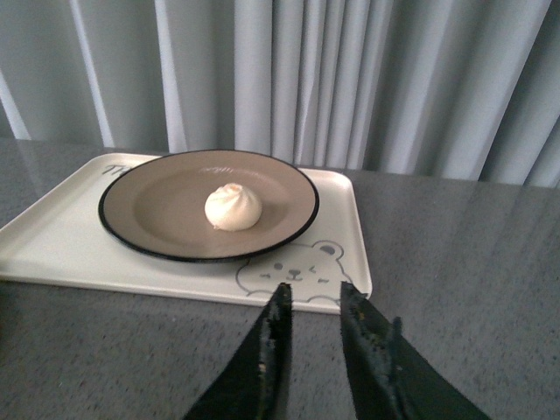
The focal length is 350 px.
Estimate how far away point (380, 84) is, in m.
0.513
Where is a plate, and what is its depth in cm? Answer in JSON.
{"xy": [152, 207], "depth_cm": 39.0}
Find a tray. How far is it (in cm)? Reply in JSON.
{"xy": [57, 244], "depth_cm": 37.3}
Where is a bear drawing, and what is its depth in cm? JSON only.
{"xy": [313, 270], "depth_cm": 35.3}
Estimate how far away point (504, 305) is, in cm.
32.9
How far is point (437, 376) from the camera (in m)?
0.065
